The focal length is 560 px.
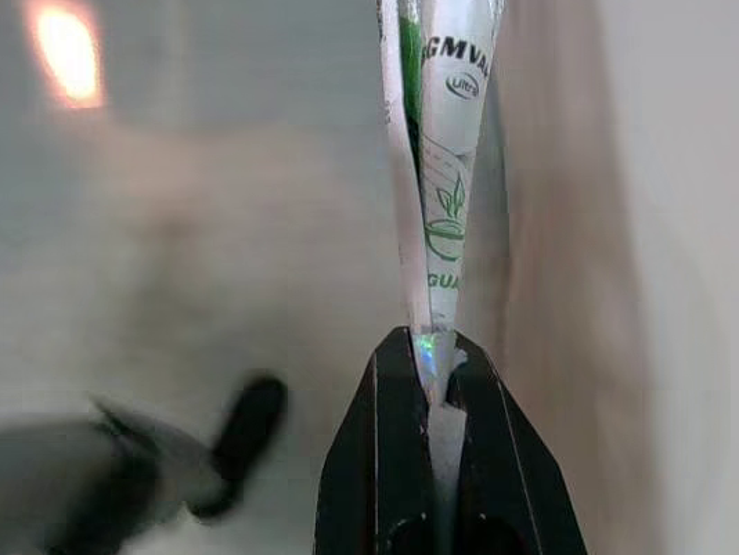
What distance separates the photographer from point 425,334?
8.2 cm

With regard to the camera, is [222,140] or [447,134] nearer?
[447,134]

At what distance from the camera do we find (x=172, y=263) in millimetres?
800

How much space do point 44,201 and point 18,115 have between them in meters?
0.160

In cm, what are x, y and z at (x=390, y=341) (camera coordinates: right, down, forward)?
(0.3, 1.0, 9.0)

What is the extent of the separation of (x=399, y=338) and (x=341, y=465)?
26mm

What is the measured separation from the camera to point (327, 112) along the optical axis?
0.800 metres

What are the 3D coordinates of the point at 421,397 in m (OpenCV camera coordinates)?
(0.007, 0.017, 0.079)

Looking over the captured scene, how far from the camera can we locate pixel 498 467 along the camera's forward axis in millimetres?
71

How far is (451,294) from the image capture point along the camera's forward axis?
82 mm

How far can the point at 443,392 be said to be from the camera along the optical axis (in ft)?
0.264

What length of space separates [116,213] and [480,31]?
837 millimetres

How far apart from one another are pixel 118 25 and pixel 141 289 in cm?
44.2

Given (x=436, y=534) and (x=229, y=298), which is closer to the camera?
(x=436, y=534)

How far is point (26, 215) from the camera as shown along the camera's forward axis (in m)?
0.845

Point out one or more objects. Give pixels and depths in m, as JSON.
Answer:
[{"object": "wrapper", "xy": [439, 129], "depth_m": 0.082}]

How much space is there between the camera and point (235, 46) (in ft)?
2.788

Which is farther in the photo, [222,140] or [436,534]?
[222,140]
